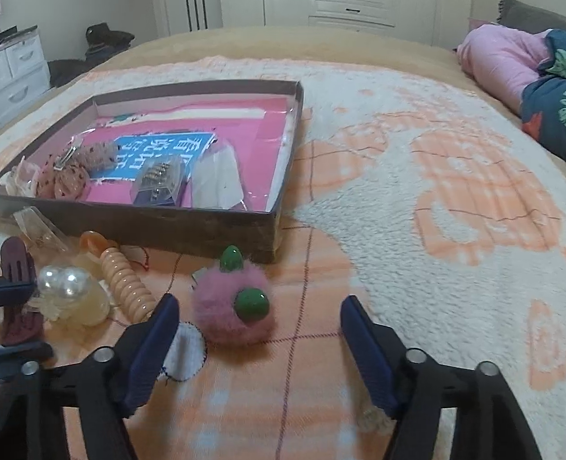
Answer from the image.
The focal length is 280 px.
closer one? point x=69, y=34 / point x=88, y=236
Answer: point x=88, y=236
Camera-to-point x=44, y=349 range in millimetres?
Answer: about 95 mm
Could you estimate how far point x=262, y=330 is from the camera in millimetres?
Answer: about 115 mm
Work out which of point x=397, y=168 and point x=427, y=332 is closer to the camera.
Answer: point x=427, y=332
